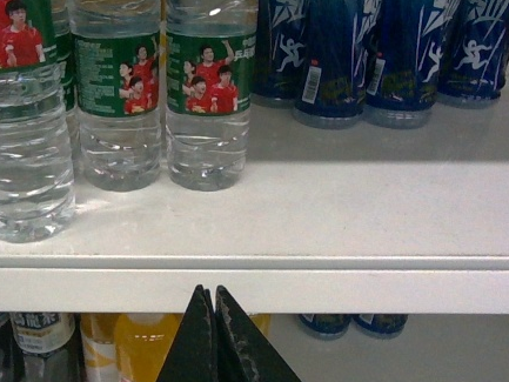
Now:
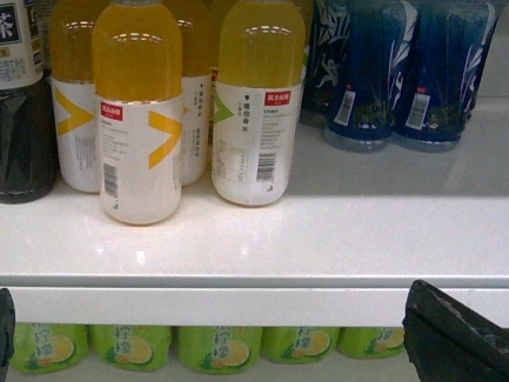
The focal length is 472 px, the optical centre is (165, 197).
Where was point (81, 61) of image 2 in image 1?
[106, 331]
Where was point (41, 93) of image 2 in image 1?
[75, 344]
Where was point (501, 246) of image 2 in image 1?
out of view
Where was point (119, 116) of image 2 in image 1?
out of view
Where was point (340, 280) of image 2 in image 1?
out of view
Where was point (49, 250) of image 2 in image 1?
out of view
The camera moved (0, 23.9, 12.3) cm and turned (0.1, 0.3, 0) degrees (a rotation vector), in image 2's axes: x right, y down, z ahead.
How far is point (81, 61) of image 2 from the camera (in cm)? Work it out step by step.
In image 1: (106, 331)
Lens distortion: small
With the camera's turn undone = (106, 331) rotated by (-0.1, -0.3, 0) degrees = (103, 332)
Shift in y = 332 − 61 = 271 px
Pixels from centre = 332 − 197 = 135 px
Depth = (focal length × move down − pixels from centre × move ahead) ÷ shift = (472 × 23.9 − 135 × 12.3) ÷ 271 = (11280.8 − 1660.5) ÷ 271 = 9620.3 ÷ 271 = 35.5 cm
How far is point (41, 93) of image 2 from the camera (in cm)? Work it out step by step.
In image 1: (75, 344)
Lens distortion: small
With the camera's turn undone = (75, 344) rotated by (-0.1, -0.3, 0) degrees = (72, 345)
Shift in y = 345 − 93 = 252 px
Pixels from centre = 345 − 197 = 148 px
Depth = (focal length × move down − pixels from centre × move ahead) ÷ shift = (472 × 23.9 − 148 × 12.3) ÷ 252 = (11280.8 − 1820.4) ÷ 252 = 9460.4 ÷ 252 = 37.5 cm
